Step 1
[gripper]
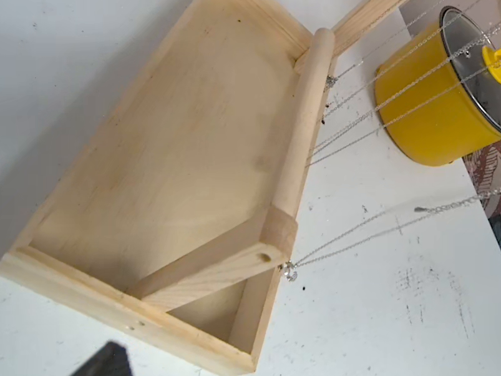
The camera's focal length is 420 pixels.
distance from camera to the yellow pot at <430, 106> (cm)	45
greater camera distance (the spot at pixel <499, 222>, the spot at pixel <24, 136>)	spot at pixel <499, 222>
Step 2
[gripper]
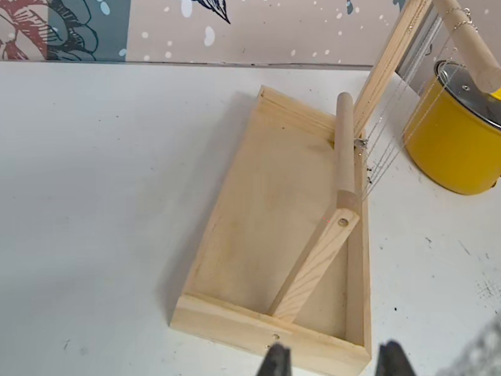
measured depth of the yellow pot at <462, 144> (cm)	52
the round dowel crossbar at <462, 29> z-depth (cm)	27
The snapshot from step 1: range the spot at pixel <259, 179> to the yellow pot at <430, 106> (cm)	22
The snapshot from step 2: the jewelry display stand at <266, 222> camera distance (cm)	44
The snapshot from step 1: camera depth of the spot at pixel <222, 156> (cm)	36
